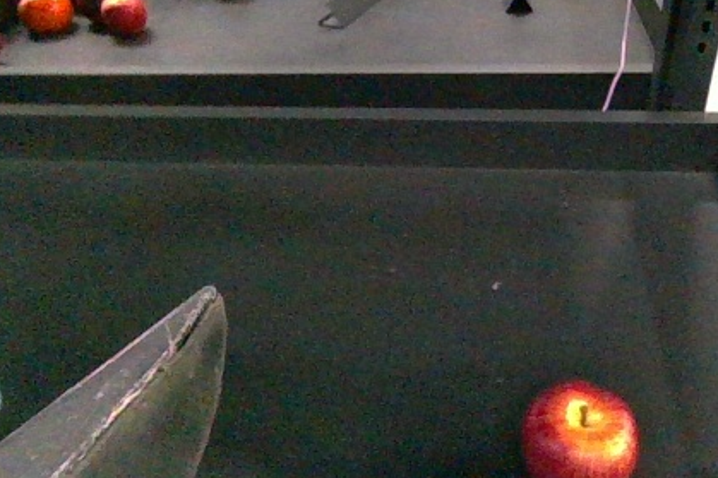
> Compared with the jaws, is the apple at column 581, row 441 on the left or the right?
Looks like right.
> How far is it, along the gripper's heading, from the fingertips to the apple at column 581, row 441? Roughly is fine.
Approx. 0.23 metres.
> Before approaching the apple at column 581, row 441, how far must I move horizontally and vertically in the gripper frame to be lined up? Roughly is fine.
Move 0.08 metres right and 0.33 metres down.
